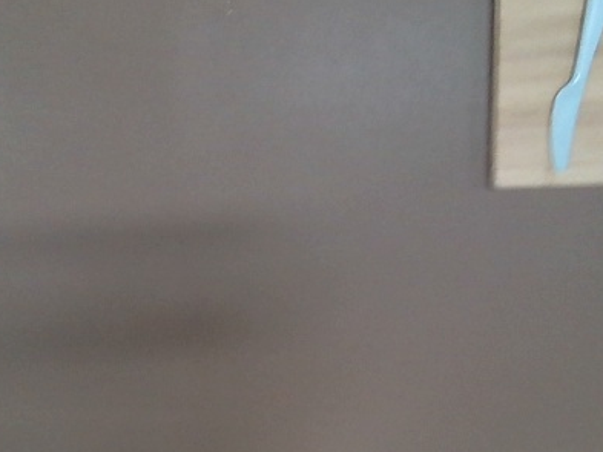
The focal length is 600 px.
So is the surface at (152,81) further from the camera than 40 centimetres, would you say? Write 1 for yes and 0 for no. 1
